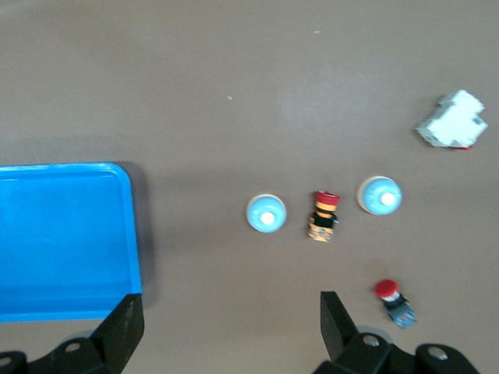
In the camera picture, the jaws need to travel toward the red push button at (391,300) by going down.
To line up with the red push button at (391,300), the gripper must shift right.
The forward distance from the fingertips along the tool axis to the red push button at (391,300) is thirty-two centimetres.
